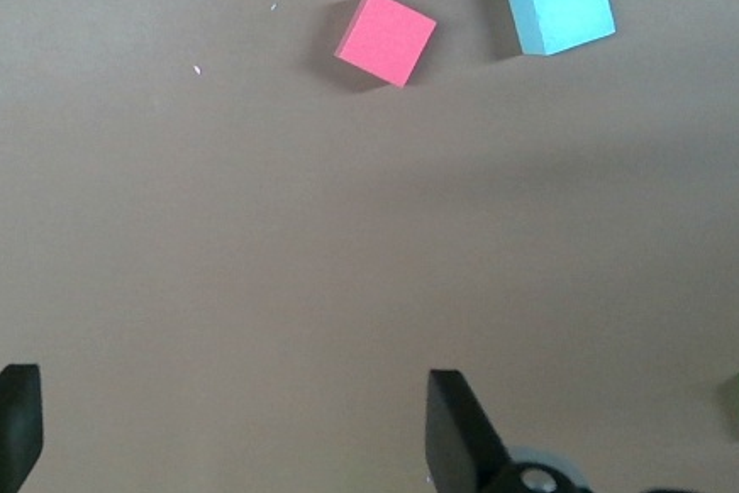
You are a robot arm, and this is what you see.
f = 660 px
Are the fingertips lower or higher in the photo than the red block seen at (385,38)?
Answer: In the photo, the fingertips appear lower than the red block seen at (385,38).
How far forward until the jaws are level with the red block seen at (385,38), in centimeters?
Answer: I'd say 38.9 cm.
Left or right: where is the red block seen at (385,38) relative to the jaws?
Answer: Hmm, right.
